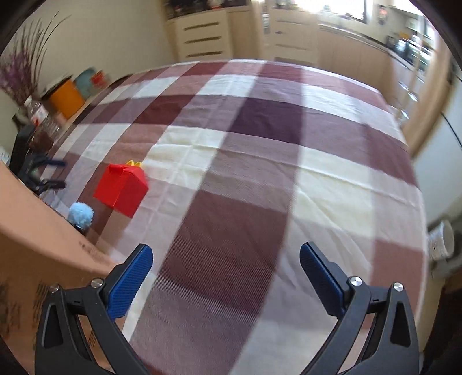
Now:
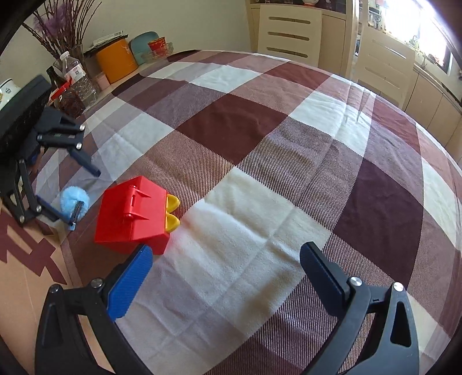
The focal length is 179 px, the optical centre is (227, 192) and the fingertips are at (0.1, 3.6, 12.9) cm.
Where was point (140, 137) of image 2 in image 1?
[110, 136]
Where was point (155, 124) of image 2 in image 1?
[118, 126]
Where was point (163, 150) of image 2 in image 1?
[128, 134]
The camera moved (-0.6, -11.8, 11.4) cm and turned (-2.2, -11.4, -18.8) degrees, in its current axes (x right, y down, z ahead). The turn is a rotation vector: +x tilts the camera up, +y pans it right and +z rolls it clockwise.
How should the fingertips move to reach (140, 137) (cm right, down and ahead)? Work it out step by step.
Match in image 1: (110, 136)
Lens distortion: too large to triangulate
Depth by eye ≈ 22.5 cm
Right of the camera ≈ -12.4 cm
Down from the camera ≈ -7.8 cm
Offset = (right, down, depth) - fingertips = (-12.4, -7.8, 22.5) - (0.1, 3.6, 12.9) = (-12.5, -11.4, 9.6) cm
Between the fingers? no
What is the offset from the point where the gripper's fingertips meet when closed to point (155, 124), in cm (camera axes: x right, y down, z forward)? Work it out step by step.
Match in image 1: (118, 126)
Lens distortion: too large to triangulate
Depth by eye ≈ 23.5 cm
Right of the camera ≈ -10.6 cm
Down from the camera ≈ -10.0 cm
Offset = (right, down, depth) - fingertips = (-10.6, -10.0, 23.5) - (0.1, 3.6, 12.9) = (-10.7, -13.6, 10.6) cm
Between the fingers? no
